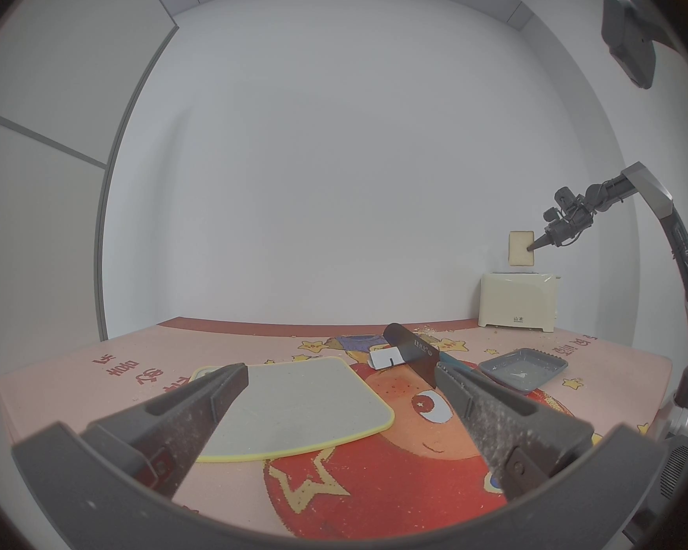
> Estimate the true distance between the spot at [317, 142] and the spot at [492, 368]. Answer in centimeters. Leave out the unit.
73.6
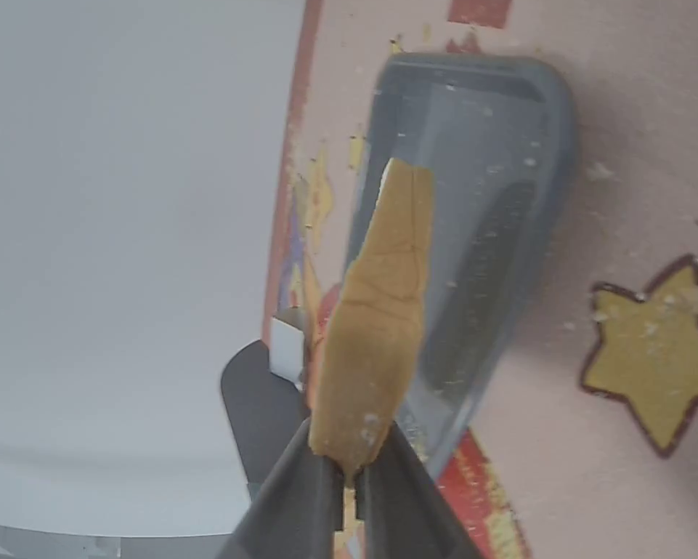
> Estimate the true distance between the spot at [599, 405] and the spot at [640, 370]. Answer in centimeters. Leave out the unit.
1.4
